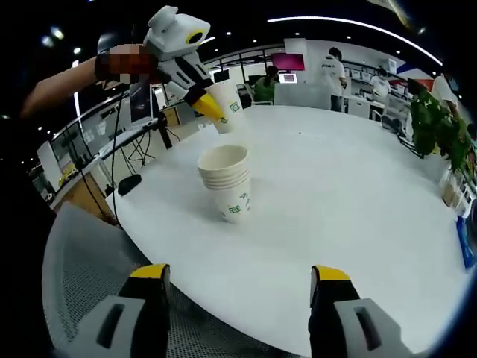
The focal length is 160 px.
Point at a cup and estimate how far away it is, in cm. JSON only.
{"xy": [224, 171], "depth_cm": 19.4}
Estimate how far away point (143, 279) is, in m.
0.074
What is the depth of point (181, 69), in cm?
17.8
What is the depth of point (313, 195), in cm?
28.8
